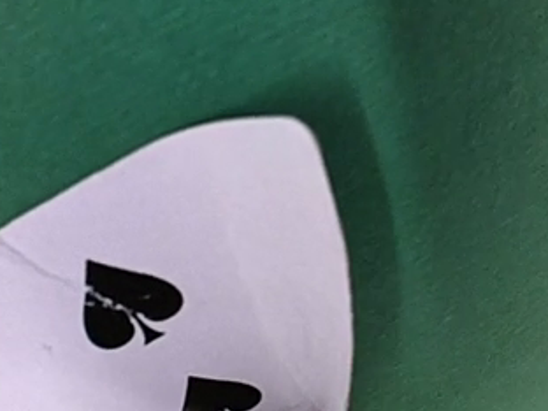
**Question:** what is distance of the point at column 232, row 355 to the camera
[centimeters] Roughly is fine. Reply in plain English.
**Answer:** About 8 cm from the camera.

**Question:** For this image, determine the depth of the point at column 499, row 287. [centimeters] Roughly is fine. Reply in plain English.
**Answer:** The depth is 9 cm.

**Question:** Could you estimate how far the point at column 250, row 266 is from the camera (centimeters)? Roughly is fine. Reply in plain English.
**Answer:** It's 7 cm away.

